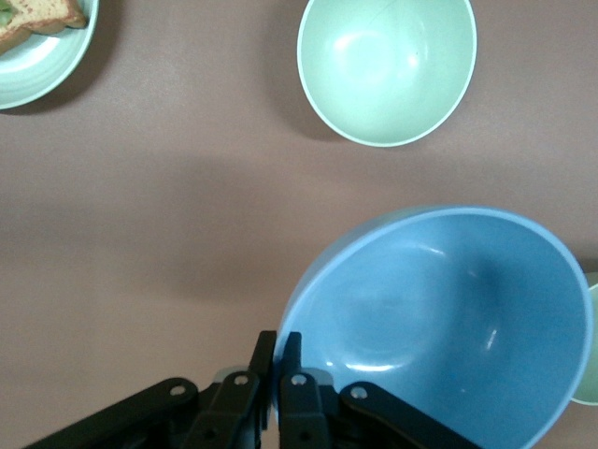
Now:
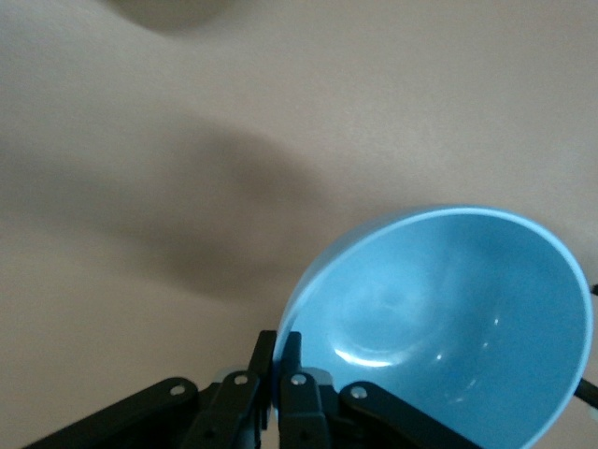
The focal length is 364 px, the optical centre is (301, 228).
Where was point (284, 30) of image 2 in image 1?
[479, 122]
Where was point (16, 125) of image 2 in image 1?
[308, 234]
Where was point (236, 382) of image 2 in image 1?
on the gripper
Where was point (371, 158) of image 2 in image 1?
[554, 195]
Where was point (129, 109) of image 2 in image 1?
[378, 205]
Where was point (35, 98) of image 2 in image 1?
[319, 213]
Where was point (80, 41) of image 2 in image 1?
[345, 169]
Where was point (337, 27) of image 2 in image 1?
[518, 108]
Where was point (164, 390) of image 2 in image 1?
on the gripper
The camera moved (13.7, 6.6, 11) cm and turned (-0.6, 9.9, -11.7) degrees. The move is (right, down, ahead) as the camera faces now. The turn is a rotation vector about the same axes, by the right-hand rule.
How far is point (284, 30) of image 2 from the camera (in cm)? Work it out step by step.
Same point in image 1: (479, 122)
Lens distortion: small
With the camera's turn undone = (479, 122) rotated by (0.6, -9.9, 11.7) degrees = (424, 155)
Disparity in x = 424 - 284 = 140 px
Pixels from centre = 424 - 301 = 123 px
Depth = (focal length × move right - pixels from centre × move ahead) / disparity = (364 × 13.7 - 123 × 11) / 140 = (4986.8 - 1353) / 140 = 3633.8 / 140 = 26.0 cm
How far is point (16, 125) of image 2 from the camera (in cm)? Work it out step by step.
Same point in image 1: (308, 234)
Lens distortion: small
With the camera's turn undone = (308, 234) rotated by (0.6, -9.9, 11.7) degrees = (244, 225)
Disparity in x = 244 - 16 = 228 px
Pixels from centre = 244 - 301 = -57 px
Depth = (focal length × move right - pixels from centre × move ahead) / disparity = (364 × 13.7 - (-57) × 11) / 228 = (4986.8 - (-627)) / 228 = 5613.8 / 228 = 24.6 cm
